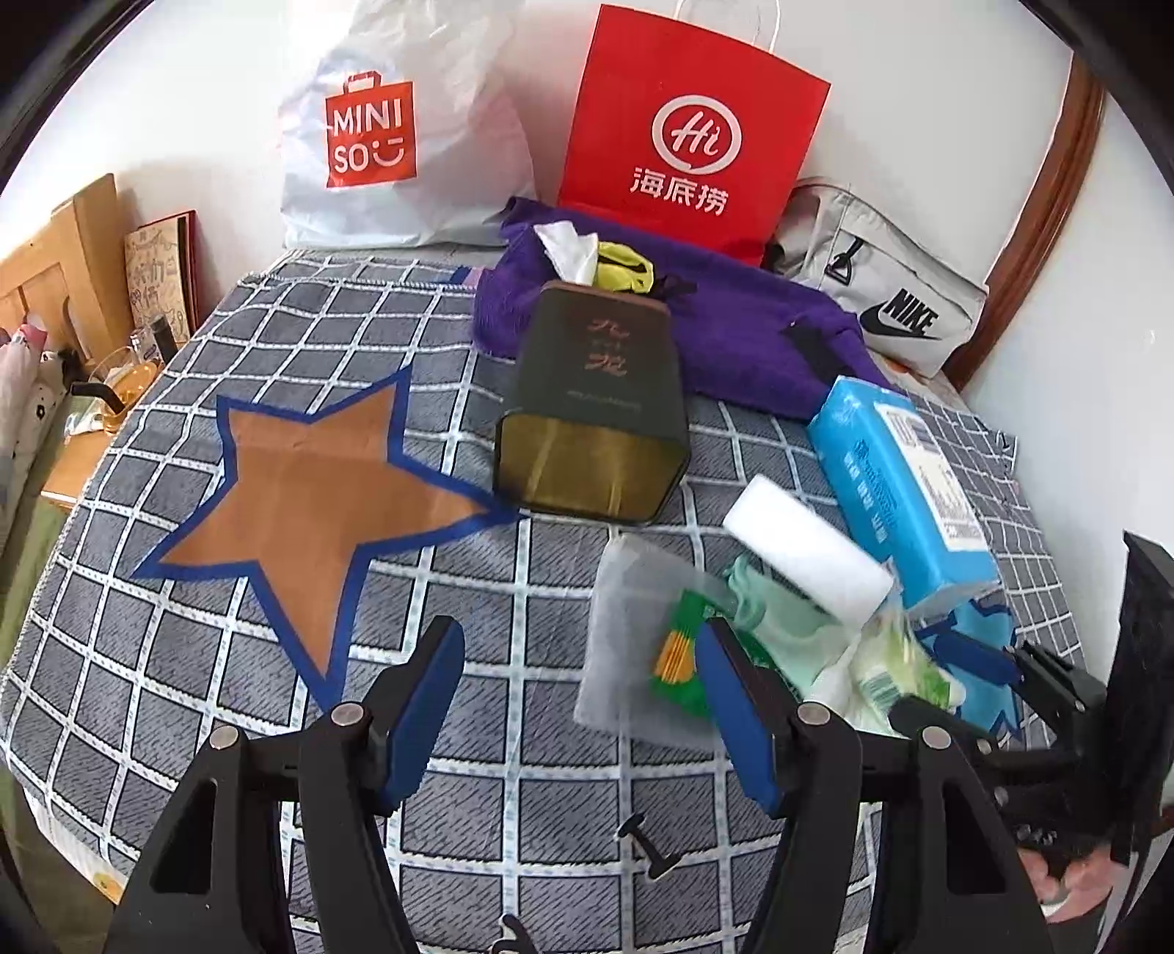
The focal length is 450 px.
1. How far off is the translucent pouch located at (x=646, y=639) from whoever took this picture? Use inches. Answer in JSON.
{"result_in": 7.2}
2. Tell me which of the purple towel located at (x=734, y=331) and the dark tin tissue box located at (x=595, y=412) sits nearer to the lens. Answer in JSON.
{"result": "dark tin tissue box"}
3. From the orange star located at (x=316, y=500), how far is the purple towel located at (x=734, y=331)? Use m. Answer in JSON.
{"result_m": 0.353}
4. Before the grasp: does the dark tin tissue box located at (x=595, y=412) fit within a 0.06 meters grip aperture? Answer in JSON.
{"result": false}
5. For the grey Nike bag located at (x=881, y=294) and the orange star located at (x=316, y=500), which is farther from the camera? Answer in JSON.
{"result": "grey Nike bag"}
